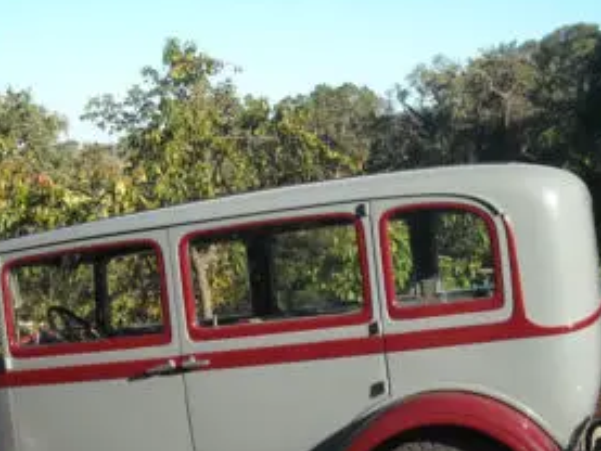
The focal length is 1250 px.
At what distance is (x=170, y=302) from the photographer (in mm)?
6070

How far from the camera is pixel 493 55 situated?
42147 millimetres

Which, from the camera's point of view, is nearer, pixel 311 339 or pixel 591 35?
pixel 311 339

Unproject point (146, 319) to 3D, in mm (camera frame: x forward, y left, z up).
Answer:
(6489, 804, -492)

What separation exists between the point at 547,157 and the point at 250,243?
19.4 meters

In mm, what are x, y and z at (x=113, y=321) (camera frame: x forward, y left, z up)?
(6428, 966, -500)

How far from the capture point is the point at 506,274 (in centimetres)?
579

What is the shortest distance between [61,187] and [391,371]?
13.4 ft

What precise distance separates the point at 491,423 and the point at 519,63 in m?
36.2

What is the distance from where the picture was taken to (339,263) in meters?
6.28

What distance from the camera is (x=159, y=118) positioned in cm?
1178

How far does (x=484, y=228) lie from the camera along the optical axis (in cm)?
588

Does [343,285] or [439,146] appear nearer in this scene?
[343,285]

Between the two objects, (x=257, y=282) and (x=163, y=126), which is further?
(x=163, y=126)

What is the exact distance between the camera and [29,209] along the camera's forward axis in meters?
8.92

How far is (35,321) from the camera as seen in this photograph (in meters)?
6.58

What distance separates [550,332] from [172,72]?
22.5 feet

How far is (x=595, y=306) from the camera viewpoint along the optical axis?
5928 millimetres

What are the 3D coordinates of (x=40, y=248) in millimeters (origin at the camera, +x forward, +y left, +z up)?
(6289, 1322, -114)

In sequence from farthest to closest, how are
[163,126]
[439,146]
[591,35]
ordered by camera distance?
[591,35] → [439,146] → [163,126]

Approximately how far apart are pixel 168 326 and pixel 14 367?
0.85 metres

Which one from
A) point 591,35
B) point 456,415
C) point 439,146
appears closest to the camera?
point 456,415

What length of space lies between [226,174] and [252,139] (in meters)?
0.54
